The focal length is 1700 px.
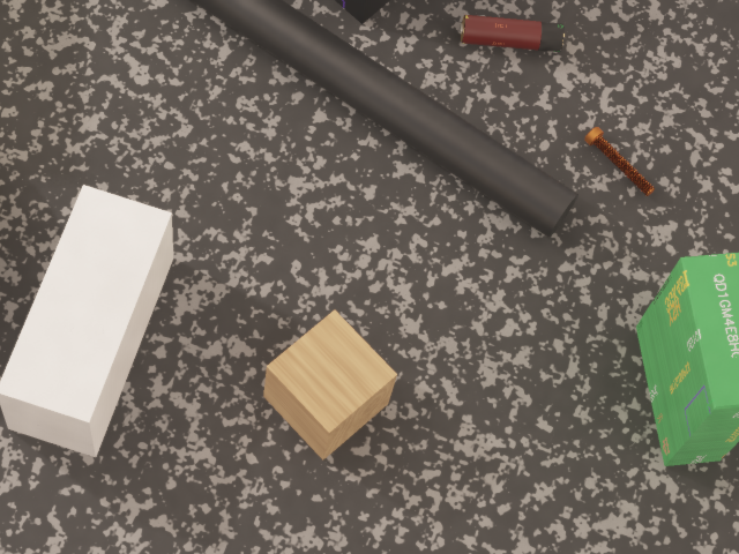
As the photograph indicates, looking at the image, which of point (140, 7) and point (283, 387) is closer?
point (283, 387)

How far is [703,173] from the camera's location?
0.839 meters

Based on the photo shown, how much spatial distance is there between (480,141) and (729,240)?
0.431 ft

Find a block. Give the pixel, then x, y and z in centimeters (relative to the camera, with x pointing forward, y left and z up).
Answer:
(87,321), at (72.6, 12.1, -1.9)

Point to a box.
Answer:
(703,359)

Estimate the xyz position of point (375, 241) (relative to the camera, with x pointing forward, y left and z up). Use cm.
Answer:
(80.8, -0.3, 1.7)

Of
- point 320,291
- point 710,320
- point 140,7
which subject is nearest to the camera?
point 710,320

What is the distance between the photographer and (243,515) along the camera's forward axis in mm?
750

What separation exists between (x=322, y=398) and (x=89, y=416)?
0.100 metres

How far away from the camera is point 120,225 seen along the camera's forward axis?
74.5 centimetres

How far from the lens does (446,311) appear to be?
797mm

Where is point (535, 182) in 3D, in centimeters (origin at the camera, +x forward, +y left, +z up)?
(79.9, -7.8, 4.4)

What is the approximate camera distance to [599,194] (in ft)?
2.719

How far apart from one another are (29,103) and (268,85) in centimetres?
11.7

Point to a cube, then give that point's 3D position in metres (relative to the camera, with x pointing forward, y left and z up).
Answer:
[328,384], at (0.735, 0.018, -0.047)

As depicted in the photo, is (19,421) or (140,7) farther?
(140,7)

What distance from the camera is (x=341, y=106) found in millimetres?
835

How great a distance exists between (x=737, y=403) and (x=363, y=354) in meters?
0.160

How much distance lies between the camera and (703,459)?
77.4 centimetres

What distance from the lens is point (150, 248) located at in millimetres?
742

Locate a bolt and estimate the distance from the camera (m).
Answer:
(618, 159), 0.829 m
